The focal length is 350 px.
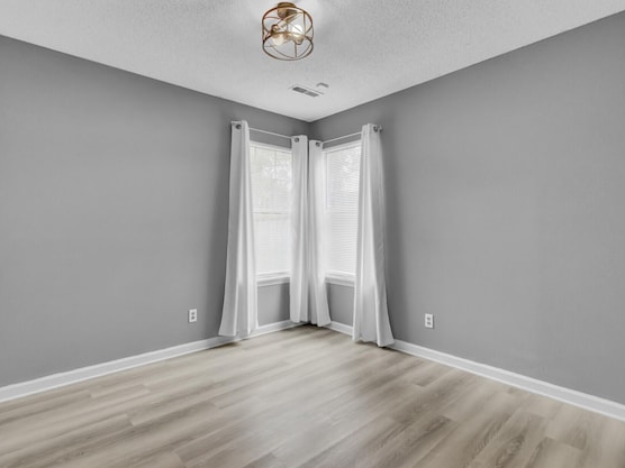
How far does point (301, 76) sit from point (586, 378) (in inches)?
130

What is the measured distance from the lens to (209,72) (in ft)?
10.5

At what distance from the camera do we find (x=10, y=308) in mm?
2617

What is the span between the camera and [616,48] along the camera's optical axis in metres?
2.33

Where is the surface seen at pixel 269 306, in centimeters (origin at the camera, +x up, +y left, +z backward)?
(-89, 52, -427)

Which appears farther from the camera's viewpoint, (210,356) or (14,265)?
(210,356)

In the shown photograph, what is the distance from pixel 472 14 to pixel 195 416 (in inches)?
128

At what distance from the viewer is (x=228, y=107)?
152 inches

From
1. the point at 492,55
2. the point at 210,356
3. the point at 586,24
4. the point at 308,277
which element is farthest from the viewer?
the point at 308,277

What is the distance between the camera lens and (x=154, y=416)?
7.74 ft

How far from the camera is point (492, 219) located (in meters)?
2.94

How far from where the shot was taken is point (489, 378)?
115 inches

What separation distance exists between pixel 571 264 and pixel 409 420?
1.60m

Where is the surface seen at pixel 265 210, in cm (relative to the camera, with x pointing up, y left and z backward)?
(28, 56, -422)

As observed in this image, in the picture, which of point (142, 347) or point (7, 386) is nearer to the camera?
point (7, 386)

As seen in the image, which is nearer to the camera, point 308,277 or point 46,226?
point 46,226

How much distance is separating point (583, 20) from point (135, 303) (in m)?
4.13

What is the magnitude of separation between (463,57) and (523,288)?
6.37ft

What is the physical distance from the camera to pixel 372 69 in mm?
3132

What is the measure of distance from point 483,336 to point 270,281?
2362 millimetres

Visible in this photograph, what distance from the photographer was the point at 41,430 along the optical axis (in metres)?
2.20

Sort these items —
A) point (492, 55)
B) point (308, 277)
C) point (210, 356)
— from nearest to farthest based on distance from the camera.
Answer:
1. point (492, 55)
2. point (210, 356)
3. point (308, 277)

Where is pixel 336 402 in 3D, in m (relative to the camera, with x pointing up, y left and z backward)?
(-1.22, -0.18, -2.55)
